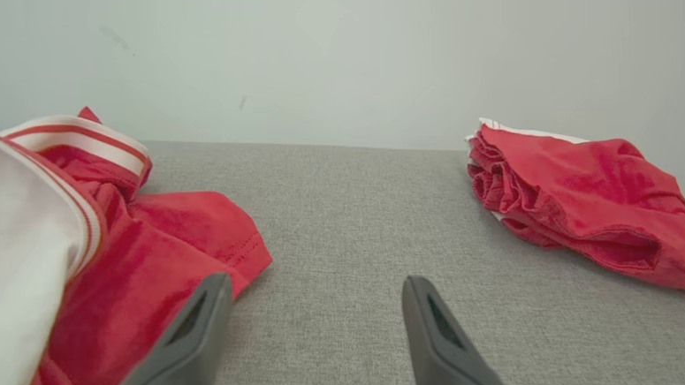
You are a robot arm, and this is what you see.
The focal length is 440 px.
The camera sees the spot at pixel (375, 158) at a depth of 403 millimetres.
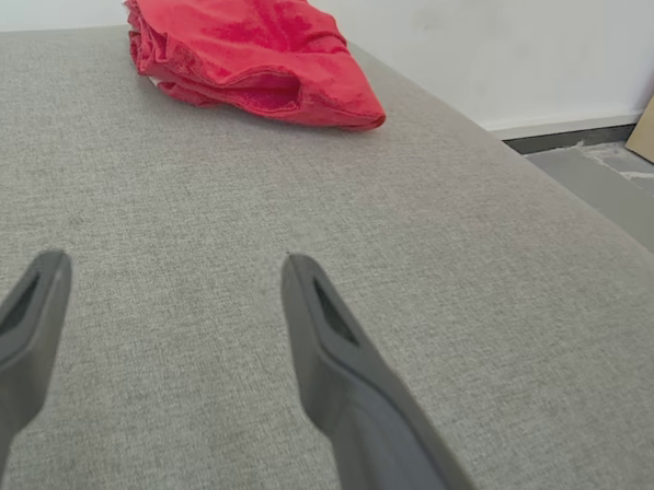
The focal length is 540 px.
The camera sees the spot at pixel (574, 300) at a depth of 273 millimetres.
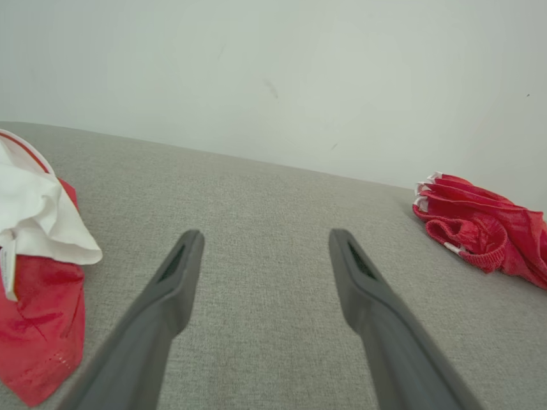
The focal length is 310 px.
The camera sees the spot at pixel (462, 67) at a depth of 625 millimetres.
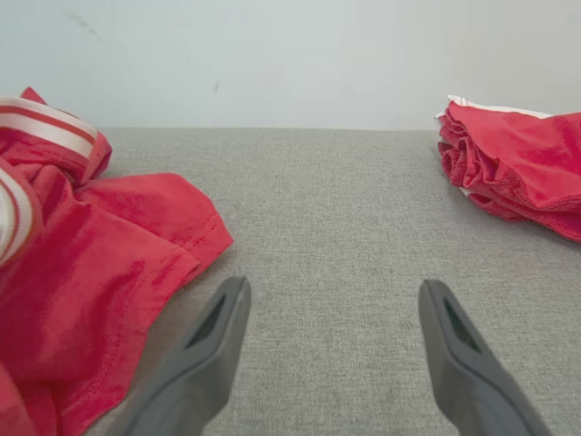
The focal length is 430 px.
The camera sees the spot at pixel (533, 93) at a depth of 588 millimetres.
